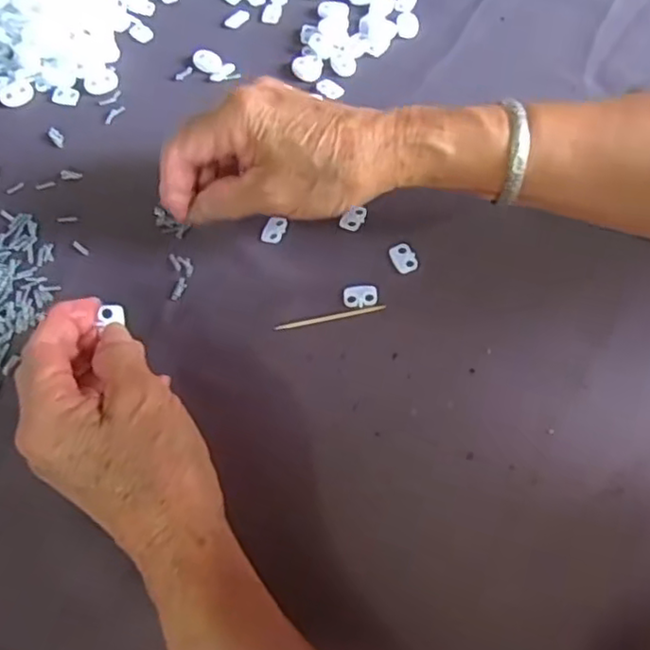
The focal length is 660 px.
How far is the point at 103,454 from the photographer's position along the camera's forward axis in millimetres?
276

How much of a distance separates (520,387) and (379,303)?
0.089 metres

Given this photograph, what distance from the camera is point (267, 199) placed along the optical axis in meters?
0.333

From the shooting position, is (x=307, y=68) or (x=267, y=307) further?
(x=307, y=68)

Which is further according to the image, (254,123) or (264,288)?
(264,288)

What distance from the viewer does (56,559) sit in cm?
33.2

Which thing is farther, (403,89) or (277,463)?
(403,89)

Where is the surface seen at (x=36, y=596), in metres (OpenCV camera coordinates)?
(-0.134, 0.127, 0.324)

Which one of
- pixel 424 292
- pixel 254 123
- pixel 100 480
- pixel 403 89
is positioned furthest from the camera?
pixel 403 89

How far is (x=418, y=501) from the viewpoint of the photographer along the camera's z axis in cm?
31.5

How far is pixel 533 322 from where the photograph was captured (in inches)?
13.90

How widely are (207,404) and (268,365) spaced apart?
3.7cm

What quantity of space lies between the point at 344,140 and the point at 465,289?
110 mm

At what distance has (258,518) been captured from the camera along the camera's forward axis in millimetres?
316

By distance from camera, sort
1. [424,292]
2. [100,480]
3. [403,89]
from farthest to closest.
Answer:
[403,89]
[424,292]
[100,480]

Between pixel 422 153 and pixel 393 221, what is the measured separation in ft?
0.255

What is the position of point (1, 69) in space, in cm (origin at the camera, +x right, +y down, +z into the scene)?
(-23.6, -18.7, 49.2)

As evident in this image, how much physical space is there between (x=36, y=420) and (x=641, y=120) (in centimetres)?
29.7

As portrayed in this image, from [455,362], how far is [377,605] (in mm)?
125

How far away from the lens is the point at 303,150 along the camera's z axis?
318 millimetres

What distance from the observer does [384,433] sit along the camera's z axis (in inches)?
13.21

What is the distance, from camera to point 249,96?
0.318 metres

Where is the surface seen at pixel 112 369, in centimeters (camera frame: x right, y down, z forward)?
(-9.4, 1.9, 30.1)
